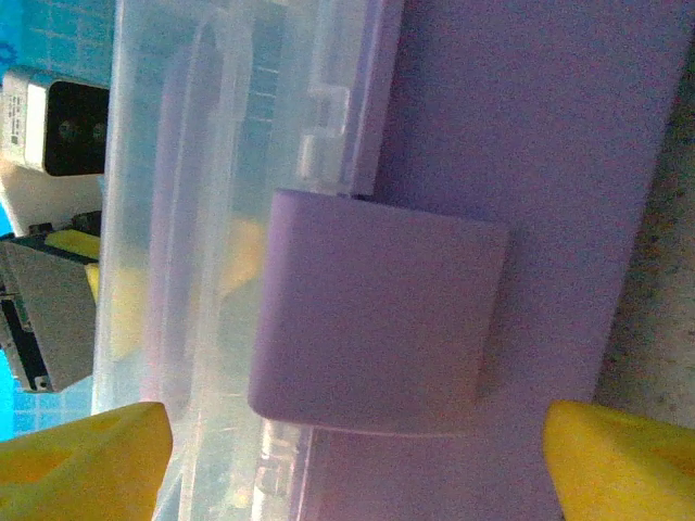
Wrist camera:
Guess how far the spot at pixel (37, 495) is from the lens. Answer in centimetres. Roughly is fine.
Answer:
6 cm.
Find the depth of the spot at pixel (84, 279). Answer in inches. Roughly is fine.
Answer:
6 in.
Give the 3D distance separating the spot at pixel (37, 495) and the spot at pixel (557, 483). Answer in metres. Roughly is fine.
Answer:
0.09 m.
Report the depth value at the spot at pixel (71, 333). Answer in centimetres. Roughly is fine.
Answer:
15 cm.
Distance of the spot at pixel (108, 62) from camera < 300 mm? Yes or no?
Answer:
No.
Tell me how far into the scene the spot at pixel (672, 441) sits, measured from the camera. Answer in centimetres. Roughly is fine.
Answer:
7 cm.
